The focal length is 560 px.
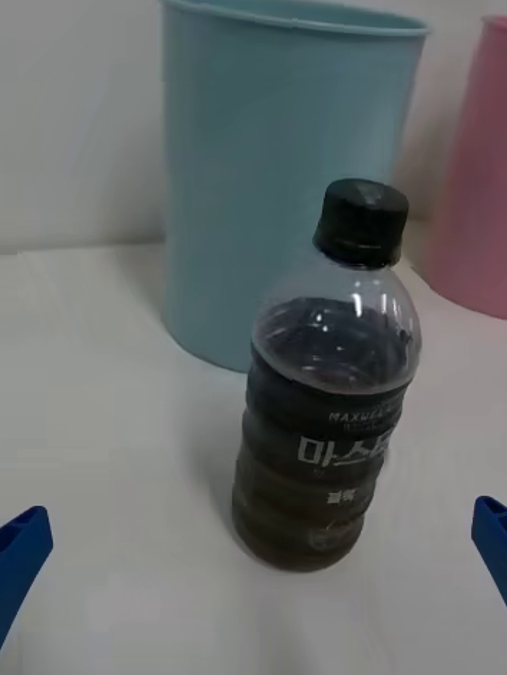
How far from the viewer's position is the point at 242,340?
38.4cm

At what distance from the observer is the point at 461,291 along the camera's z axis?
1.669ft

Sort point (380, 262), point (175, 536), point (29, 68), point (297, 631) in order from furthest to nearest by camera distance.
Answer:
point (29, 68) → point (175, 536) → point (297, 631) → point (380, 262)

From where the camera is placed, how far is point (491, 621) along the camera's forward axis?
0.247 m

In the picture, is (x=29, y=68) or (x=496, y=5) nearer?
(x=29, y=68)

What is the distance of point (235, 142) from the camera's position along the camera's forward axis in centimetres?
31.4

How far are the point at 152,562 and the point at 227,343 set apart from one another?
16.6cm

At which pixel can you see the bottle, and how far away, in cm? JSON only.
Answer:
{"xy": [328, 436], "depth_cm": 21.6}

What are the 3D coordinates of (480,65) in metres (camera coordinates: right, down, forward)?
(0.181, -0.216, 0.449)

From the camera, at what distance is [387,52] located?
0.289m

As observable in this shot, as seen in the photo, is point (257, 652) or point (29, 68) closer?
point (257, 652)

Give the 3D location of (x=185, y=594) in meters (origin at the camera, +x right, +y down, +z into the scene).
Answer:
(-0.031, 0.116, 0.249)

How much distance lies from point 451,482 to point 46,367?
0.275 meters

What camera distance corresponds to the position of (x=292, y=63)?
0.928 feet

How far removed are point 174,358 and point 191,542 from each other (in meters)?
0.163

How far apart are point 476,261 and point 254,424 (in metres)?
0.336

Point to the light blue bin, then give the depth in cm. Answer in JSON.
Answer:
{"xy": [282, 156], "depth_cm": 31.2}

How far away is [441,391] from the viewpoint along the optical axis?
0.402 m

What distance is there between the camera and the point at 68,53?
453mm
